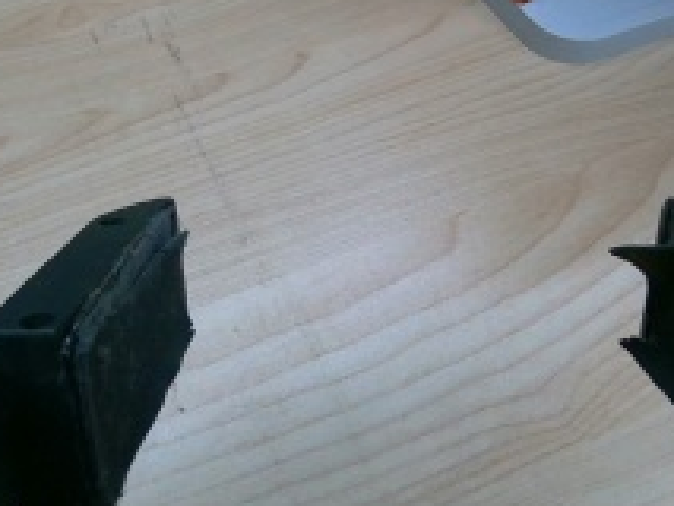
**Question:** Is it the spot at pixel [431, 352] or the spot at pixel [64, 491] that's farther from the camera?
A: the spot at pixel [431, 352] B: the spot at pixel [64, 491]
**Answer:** A

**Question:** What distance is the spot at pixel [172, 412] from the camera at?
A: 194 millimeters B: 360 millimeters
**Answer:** A

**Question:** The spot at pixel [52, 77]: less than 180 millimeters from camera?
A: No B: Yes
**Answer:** A

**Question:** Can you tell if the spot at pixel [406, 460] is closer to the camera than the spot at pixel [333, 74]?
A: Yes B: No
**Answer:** A

